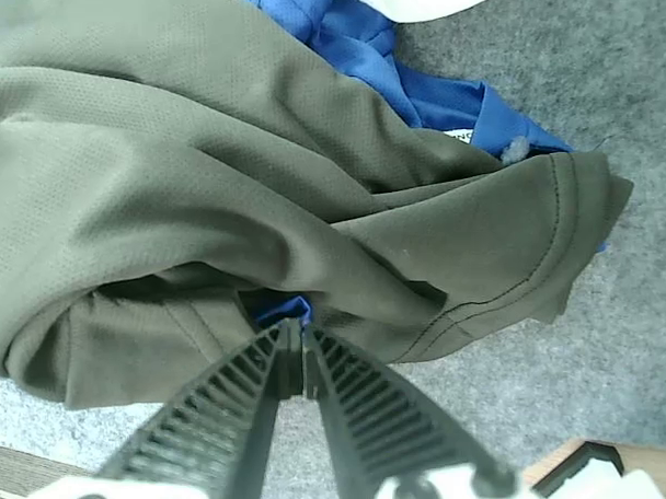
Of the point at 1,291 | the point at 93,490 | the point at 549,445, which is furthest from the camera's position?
the point at 549,445

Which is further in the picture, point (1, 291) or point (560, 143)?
point (560, 143)

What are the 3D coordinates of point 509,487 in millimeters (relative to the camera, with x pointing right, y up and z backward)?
(27, -36, -75)

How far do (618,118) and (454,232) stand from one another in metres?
0.097

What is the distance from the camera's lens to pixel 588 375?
0.227m

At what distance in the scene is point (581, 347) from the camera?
22.5 centimetres

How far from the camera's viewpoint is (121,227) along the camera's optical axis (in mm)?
124

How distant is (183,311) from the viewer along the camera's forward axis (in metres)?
0.142

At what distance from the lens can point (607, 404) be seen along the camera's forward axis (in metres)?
0.228

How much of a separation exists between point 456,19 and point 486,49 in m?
0.018

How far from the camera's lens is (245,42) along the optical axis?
0.153 meters

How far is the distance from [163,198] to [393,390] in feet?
0.248

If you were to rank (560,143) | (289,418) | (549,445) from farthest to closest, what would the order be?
(289,418) > (549,445) > (560,143)

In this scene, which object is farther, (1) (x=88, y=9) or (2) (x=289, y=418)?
(2) (x=289, y=418)

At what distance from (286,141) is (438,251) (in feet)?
0.202

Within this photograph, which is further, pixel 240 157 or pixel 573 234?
pixel 573 234

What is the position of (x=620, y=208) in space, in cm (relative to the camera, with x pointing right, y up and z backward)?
(10.6, 1.5, -18.4)

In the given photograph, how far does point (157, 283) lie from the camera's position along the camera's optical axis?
14.1 cm

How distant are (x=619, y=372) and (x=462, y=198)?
12.8 cm

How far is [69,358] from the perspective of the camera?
14.1cm

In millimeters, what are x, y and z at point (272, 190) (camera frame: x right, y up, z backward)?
(-18, 17, -144)

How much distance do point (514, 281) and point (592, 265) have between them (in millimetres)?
59

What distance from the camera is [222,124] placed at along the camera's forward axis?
148 millimetres
